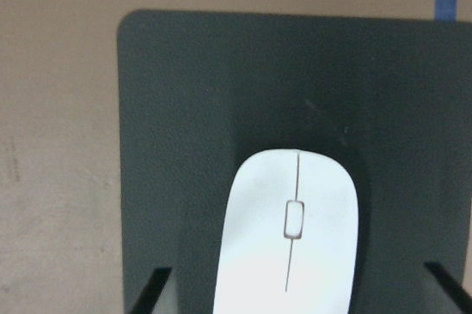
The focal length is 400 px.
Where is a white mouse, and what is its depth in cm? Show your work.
Position in the image: (286, 270)
Edge pixels: (222, 238), (355, 255)
Size in the image = sqrt((355 - 222)^2 + (255 - 238)^2) = 134 px
Actual size: about 5.6 cm
Depth = focal length * actual size / size in the image = 400 * 5.6 / 134 = 16.7 cm
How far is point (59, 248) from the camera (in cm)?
18.4
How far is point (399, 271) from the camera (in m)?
0.194
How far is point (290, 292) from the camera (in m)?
0.168
